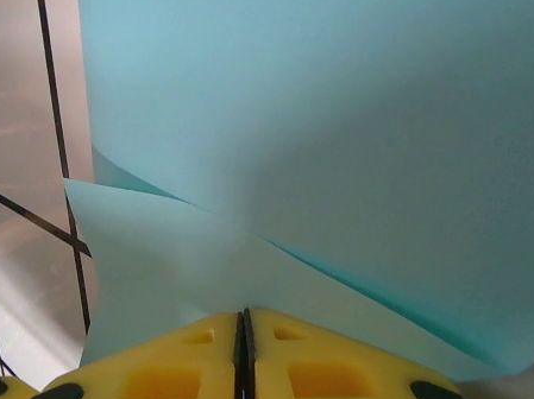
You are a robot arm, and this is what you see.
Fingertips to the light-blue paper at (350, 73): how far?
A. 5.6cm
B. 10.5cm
A. 5.6cm

